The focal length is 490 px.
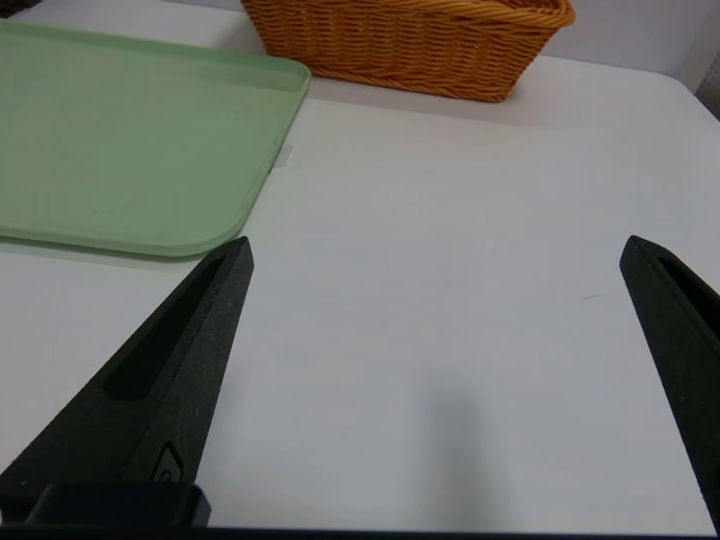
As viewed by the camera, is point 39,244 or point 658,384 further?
point 39,244

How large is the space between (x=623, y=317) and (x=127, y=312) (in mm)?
255

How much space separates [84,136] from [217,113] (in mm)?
93

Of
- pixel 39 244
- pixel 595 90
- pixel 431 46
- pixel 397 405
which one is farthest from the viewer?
pixel 595 90

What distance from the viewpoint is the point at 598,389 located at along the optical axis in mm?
221

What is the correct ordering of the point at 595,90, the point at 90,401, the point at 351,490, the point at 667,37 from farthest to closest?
1. the point at 667,37
2. the point at 595,90
3. the point at 351,490
4. the point at 90,401

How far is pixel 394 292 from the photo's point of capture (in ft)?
0.853

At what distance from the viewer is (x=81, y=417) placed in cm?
7.1

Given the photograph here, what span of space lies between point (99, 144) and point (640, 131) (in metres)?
0.448

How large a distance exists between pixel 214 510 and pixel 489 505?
10.0cm

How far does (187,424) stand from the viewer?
0.083 meters

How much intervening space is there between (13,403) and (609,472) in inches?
9.47

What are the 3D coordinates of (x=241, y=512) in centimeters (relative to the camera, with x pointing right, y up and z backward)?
(-4.2, -8.6, -17.4)

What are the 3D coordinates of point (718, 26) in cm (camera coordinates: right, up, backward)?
(40.8, 27.7, -52.3)

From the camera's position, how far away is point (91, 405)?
0.240ft

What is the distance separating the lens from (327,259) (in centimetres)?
27.6

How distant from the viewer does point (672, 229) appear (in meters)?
0.322

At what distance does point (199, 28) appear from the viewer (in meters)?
0.515

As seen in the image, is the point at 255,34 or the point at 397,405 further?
the point at 255,34

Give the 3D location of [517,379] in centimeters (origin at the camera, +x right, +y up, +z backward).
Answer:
(7.4, -5.1, -22.3)

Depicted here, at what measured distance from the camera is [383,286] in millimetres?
262

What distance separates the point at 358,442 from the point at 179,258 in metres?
0.141

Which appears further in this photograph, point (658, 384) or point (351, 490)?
point (658, 384)
